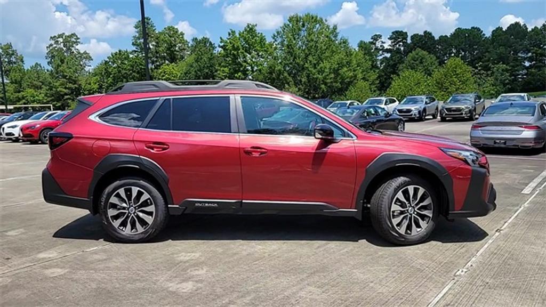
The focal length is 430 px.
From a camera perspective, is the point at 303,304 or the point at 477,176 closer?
the point at 303,304

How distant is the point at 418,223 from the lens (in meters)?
4.71

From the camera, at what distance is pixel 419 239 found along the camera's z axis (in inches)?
185

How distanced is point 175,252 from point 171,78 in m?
76.5

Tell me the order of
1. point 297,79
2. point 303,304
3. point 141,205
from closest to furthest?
point 303,304 < point 141,205 < point 297,79

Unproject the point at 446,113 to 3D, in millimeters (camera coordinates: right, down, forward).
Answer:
(10688, -2454, 26734)

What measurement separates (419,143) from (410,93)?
4581cm

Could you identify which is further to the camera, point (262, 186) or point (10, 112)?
point (10, 112)

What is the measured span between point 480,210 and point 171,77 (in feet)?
251

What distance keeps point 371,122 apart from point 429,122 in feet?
37.6

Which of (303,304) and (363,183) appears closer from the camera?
(303,304)

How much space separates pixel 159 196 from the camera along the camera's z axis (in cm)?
489

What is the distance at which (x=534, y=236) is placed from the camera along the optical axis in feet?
16.0

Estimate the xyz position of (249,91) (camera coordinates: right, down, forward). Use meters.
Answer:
(-0.28, -0.71, 5.02)

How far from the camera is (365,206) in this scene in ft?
16.0

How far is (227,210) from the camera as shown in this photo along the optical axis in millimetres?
4848

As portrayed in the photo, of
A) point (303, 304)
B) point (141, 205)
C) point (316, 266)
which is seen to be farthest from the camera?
point (141, 205)

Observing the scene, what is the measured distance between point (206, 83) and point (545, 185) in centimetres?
618

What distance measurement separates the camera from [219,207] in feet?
15.8

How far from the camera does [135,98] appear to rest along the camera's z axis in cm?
511

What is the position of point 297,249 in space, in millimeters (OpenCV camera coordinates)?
(260, 1033, 4645)

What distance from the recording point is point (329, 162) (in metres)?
4.67

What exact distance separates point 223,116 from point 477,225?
3.41m
